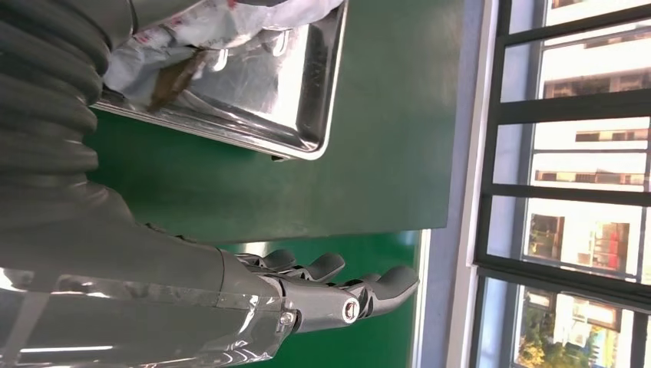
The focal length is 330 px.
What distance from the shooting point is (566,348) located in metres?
2.516

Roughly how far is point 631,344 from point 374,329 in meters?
2.759

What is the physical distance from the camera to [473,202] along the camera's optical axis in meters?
2.721

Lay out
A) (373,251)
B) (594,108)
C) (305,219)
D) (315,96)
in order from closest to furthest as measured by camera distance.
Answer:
(315,96) < (305,219) < (373,251) < (594,108)

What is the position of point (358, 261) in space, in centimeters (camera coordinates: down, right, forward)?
(11.9, 5.3, 53.2)

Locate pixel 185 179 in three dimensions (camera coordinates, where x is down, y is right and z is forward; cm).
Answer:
(-0.7, -11.9, 28.2)

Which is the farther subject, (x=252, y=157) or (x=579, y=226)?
(x=579, y=226)

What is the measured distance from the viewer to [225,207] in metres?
0.312

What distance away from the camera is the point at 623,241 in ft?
7.590

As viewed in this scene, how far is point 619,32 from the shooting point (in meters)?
2.414

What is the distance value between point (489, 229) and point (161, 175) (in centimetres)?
307.7

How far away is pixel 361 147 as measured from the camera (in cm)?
45.4

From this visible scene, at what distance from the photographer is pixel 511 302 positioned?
2.786m

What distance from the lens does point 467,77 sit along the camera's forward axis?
265.5 cm

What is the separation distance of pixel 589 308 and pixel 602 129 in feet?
4.384

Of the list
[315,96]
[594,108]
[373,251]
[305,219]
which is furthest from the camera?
[594,108]

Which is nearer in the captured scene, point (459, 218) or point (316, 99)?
point (316, 99)

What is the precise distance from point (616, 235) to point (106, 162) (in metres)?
3.095

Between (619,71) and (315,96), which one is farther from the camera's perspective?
(619,71)

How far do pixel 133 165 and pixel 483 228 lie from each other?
3032mm

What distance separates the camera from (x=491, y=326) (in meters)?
2.836

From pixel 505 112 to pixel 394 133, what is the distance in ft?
8.963

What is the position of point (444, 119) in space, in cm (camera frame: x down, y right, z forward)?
(-12.7, 22.5, 61.8)
